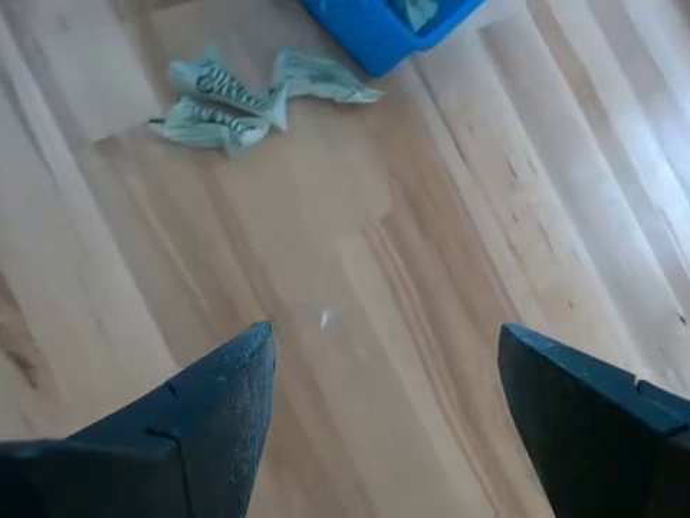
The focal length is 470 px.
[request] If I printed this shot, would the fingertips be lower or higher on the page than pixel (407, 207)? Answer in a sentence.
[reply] In the shot, the fingertips appear lower than pixel (407, 207).
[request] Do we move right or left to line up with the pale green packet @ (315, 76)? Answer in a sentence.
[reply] For alignment with the pale green packet @ (315, 76), the direction of travel is left.
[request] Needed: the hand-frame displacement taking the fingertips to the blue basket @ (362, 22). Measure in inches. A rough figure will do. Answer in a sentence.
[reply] Expressed in the hand's own frame, the displacement to the blue basket @ (362, 22) is 0in left, 3in up and 6in forward.
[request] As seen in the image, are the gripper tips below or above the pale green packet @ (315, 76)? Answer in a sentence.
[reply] The gripper tips appear below the pale green packet @ (315, 76) in the image.
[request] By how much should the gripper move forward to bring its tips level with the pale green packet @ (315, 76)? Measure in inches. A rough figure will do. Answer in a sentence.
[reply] Moving straight along its axis, the tool tip reaches the level of the pale green packet @ (315, 76) after 6in.
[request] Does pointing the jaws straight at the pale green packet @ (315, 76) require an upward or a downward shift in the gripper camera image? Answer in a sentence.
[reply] Aiming the end effector at the pale green packet @ (315, 76) requires, in the camera image, a move up.
